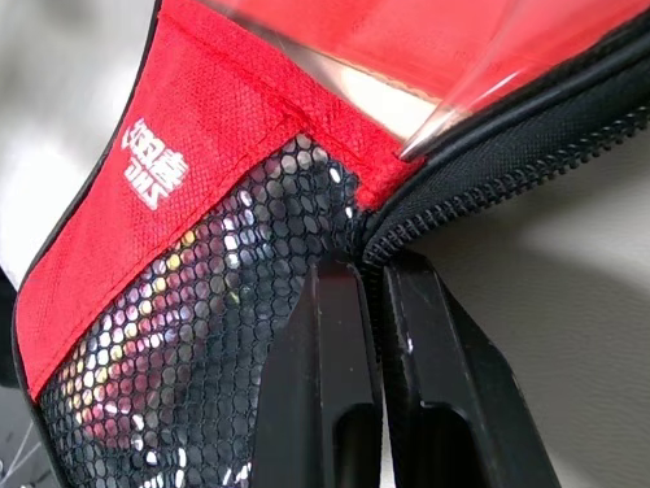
distant one of the spot at pixel <388, 13>, the spot at pixel <70, 212>: the spot at pixel <70, 212>
camera range to the spot at pixel <117, 235>: 13.0 cm
the spot at pixel <107, 219> vs the spot at pixel <607, 440> depth delta: 5.2 cm
depth to the spot at pixel <529, 284>: 9.2 cm
dist the spot at pixel <70, 212> to the spot at pixel <305, 216>: 10.6 cm
